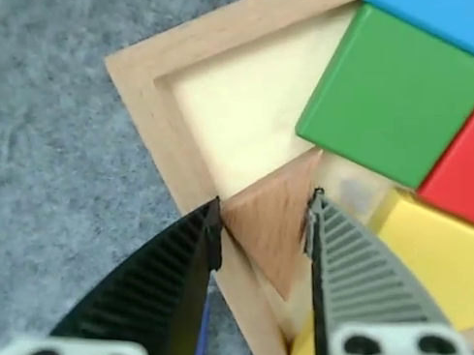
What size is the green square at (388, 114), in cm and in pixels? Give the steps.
True span ≈ 3.5 cm
Edge pixels: (363, 165), (429, 34)
Span in pixels = sqrt((429 - 363)^2 + (165 - 34)^2) = 147 px
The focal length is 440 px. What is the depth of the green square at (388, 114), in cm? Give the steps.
Depth = focal length * true span / span in pixels = 440 * 3.5 / 147 = 10.5 cm
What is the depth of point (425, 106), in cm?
10.8
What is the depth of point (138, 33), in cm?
11.4
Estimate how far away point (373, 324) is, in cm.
7.8
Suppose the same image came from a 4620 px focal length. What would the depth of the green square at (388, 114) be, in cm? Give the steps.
Depth = focal length * true span / span in pixels = 4620 * 3.5 / 147 = 110.0 cm
